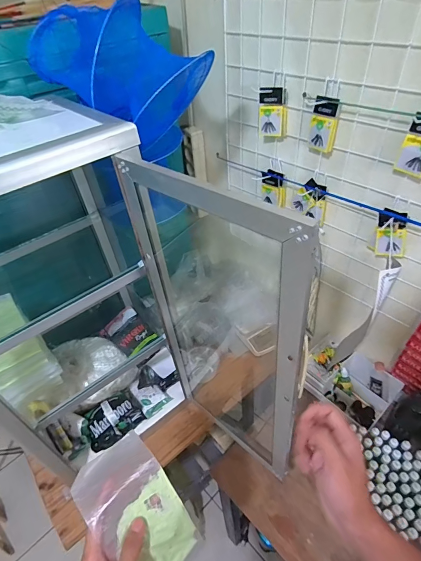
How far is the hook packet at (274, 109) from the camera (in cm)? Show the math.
Edge pixels: (273, 87), (273, 138)
Physical size ≈ 10.7 cm
Size in pixels = 138 - 87 = 51 px
Focal length ≈ 330 px
Distance from the camera = focal length * physical size / size in pixels = 330 * 10.7 / 51 = 69.2 cm
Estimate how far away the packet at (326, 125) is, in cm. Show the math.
Edge pixels: (329, 97), (319, 152)
Physical size ≈ 10.8 cm
Size in pixels = sqrt((329 - 319)^2 + (152 - 97)^2) = 56 px
Distance from the camera = focal length * physical size / size in pixels = 330 * 10.8 / 56 = 63.6 cm
